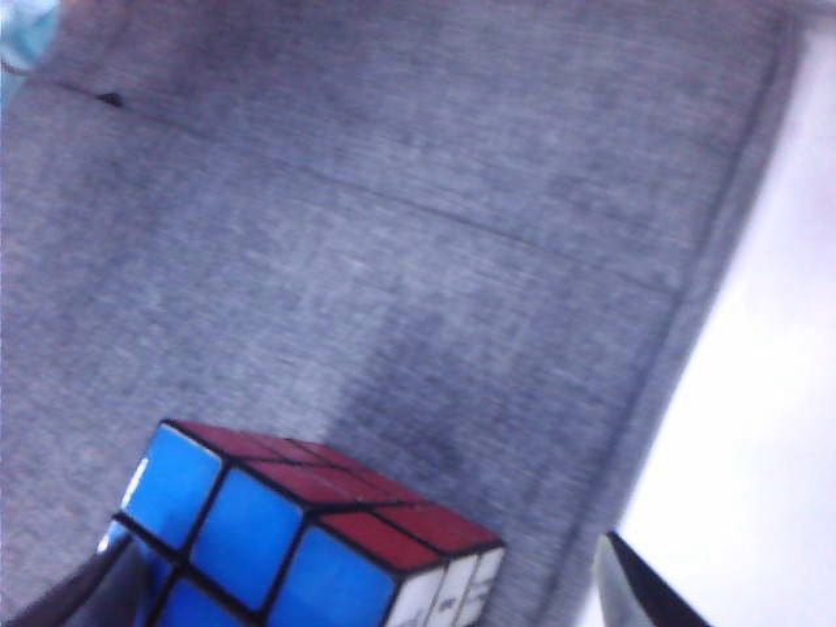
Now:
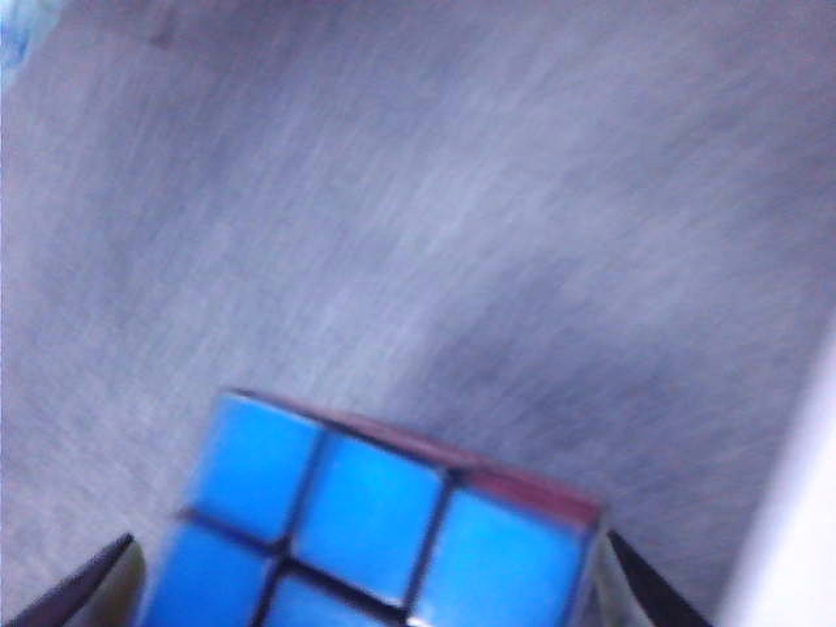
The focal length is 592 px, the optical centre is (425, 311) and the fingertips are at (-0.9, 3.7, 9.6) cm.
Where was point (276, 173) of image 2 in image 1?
[209, 218]
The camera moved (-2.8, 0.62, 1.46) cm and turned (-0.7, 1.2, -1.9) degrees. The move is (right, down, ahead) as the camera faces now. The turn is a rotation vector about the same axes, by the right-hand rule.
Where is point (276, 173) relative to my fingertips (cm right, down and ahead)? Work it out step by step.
Same point in image 1: (209, 218)
Lens distortion: small
Without the rotation = (209, 218) rotated by (0.7, -1.2, 1.9) degrees = (198, 202)
Parallax in x = 198 − 276 = -78 px
Pixels from centre = 198 − 425 = -227 px
Depth = (focal length × move right − pixels from centre × move ahead) / parallax = (592 × (-2.8) − (-227) × 1.46) / (-78) = (-1657.6 − (-331.42)) / (-78) = -1326.18 / (-78) = 17.0 cm
Right of the camera = (x − centre x) × depth / focal length = (276 − 425) × 17.0 / 592 = -4.3 cm
Down from the camera = (y − centre y) × depth / focal length = (173 − 311) × 17.0 / 592 = -4.0 cm
From the fingertips = (right, down, depth) − fingertips = (-4.3, -4.0, 17.0) − (-0.9, 3.7, 9.6) = (-3.4, -7.7, 7.4) cm
Between the fingers? no
